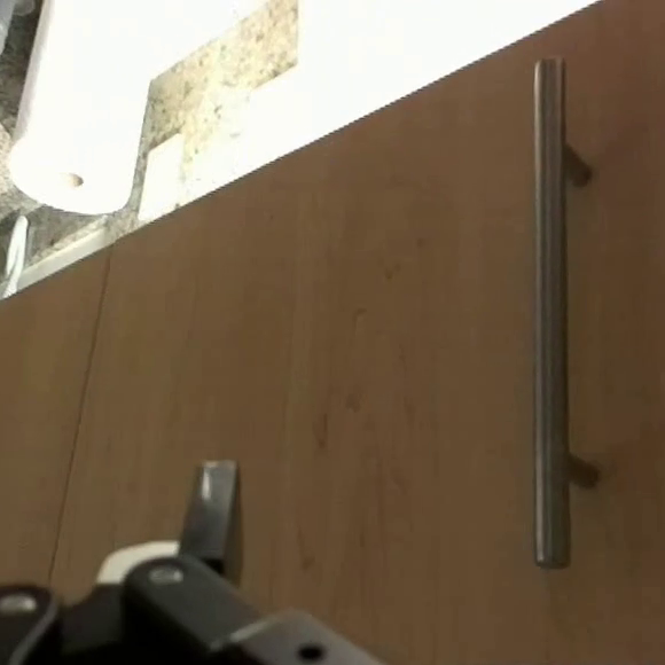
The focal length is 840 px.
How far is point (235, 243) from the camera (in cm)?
50.7
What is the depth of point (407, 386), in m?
0.378
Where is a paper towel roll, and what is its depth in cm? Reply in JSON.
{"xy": [85, 93], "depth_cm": 108.5}
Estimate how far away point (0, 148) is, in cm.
133.2
